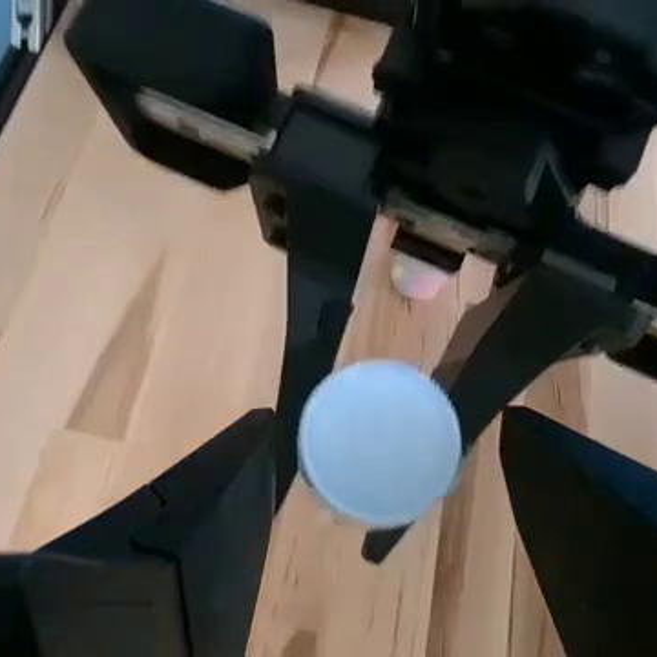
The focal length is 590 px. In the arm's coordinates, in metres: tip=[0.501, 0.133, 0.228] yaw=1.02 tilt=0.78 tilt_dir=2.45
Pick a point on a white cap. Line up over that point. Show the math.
White cap: pixel (376, 426)
Going straight down, the gripper lands at: (399, 429)
Error right in the picture ~ -0.006 m
Error up in the picture ~ -0.003 m
Picture right, in the arm's axes = (cos(yaw), sin(yaw)) = (cos(1.02), sin(1.02)) = (0.523, 0.852)
Picture up, in the arm's axes = (-sin(yaw), cos(yaw)) = (-0.852, 0.523)
Move = error right * picture right + error up * picture up = -0.006 * (0.523, 0.852) + (-0.003) * (-0.852, 0.523) = (-0.001, -0.007) m
Goal = tip + move = (0.501, 0.133) + (-0.001, -0.007) = (0.500, 0.126) m
Distance to move = sqrt((-0.001)**2 + (-0.007)**2) = 0.007 m
Lined up before the move (within 0.02 m)? 0.007 < 0.02, so yes
